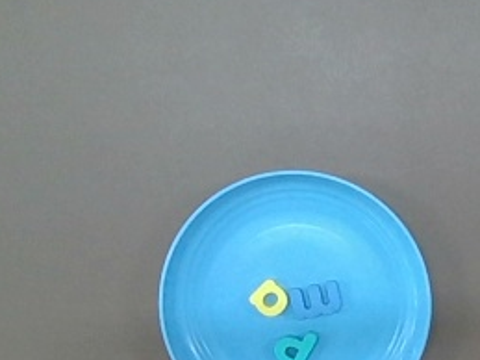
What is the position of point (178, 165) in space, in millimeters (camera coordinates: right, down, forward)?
(-43, -9, 547)

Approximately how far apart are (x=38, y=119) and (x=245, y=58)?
0.16m

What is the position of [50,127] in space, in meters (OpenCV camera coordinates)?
(-0.135, -0.036, 0.560)

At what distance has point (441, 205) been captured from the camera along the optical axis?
0.52 meters

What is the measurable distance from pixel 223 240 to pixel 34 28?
0.20 m

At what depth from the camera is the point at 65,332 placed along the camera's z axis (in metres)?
0.56

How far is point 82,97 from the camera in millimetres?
556

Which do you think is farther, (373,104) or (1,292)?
(1,292)

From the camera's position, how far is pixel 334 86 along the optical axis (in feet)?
1.74

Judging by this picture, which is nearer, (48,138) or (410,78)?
(410,78)

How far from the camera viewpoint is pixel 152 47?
548 millimetres

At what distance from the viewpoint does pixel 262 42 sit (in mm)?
537

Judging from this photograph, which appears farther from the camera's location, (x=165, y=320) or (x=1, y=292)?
(x=1, y=292)

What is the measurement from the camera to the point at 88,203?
557 millimetres

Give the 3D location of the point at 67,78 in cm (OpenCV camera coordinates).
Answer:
(-12.1, -7.0, 55.7)

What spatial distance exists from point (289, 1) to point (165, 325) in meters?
0.25

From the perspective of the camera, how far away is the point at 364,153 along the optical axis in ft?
1.73

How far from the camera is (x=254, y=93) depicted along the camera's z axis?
1.768ft

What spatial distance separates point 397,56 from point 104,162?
0.745 ft

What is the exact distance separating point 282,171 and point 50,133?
0.571ft

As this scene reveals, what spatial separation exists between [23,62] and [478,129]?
333 mm
